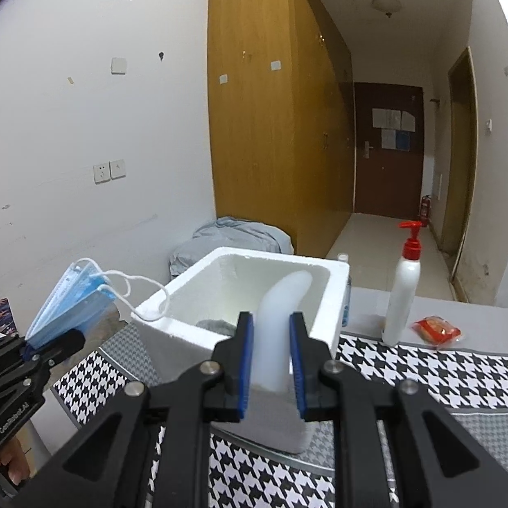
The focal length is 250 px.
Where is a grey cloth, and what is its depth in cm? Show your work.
Location: (229, 231)
Edge pixels: (173, 252), (282, 230)
Apparent span = sqrt((282 - 173)**2 + (252 - 230)**2) = 111 px
Physical span ~ 65.1 cm
Depth = focal length * physical span / apparent span = 250 * 65.1 / 111 = 146.6 cm
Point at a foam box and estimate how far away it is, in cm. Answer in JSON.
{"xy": [229, 281], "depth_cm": 33.0}
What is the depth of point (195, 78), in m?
1.237
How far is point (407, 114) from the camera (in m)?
2.810
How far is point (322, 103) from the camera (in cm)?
169.0
